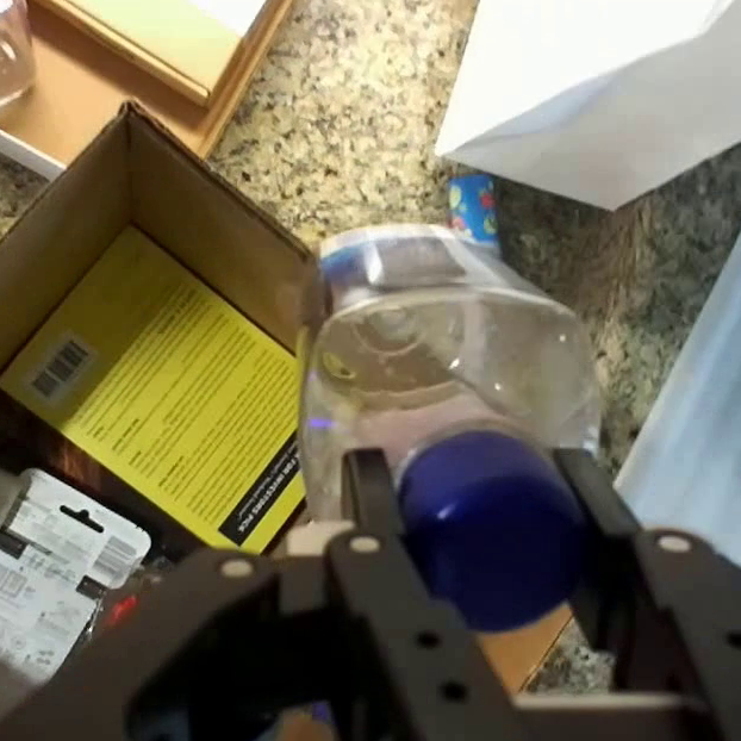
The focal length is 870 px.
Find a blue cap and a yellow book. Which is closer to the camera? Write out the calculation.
Blue cap: pixel (494, 520), depth ≈ 14.1 cm
Yellow book: pixel (150, 373), depth ≈ 58.7 cm
Depths: 14.1 < 58.7
Answer: blue cap
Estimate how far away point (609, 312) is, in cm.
60.7
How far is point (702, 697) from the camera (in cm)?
9.2
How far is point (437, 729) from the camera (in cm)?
8.4
